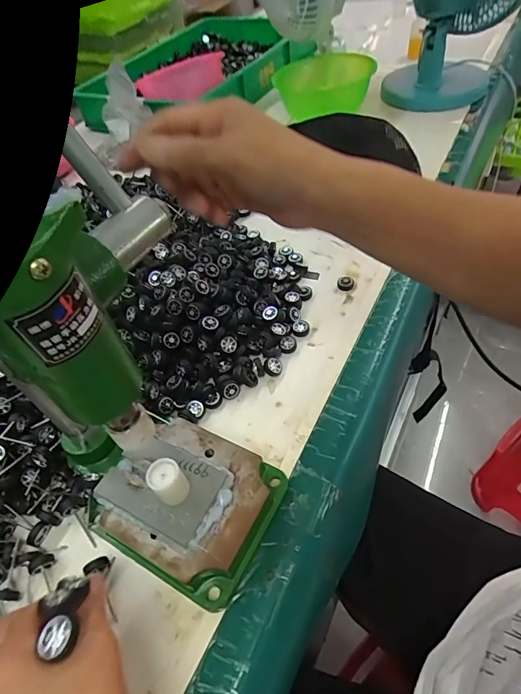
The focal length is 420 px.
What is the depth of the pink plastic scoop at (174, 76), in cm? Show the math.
Opposite edges: (138, 91), (223, 71)
True size ~ 17.9 cm
Apparent size = sqrt((223 - 138)**2 + (91 - 71)**2) = 87 px
Distance from the camera = focal length * true size / apparent size = 420 * 17.9 / 87 = 86.4 cm
